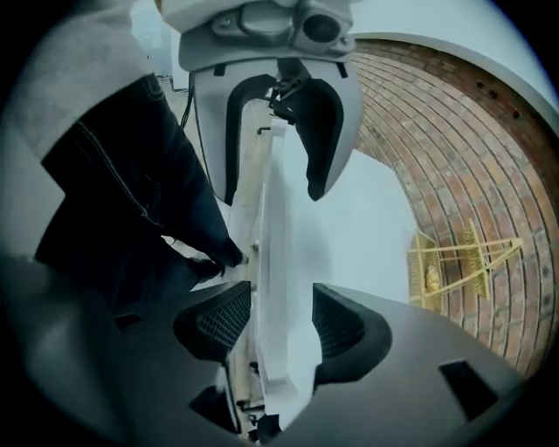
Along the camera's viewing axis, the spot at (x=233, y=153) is 8.1 cm out.
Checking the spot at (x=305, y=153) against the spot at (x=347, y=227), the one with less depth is the spot at (x=347, y=227).
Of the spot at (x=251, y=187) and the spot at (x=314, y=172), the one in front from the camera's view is the spot at (x=314, y=172).
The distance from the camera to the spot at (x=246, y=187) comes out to 117.5 cm.
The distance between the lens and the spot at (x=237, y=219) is 103.5 cm.
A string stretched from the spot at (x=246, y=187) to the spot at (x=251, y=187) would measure 4.8 cm.
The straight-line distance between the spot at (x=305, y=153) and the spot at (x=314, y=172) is 30.0 cm.
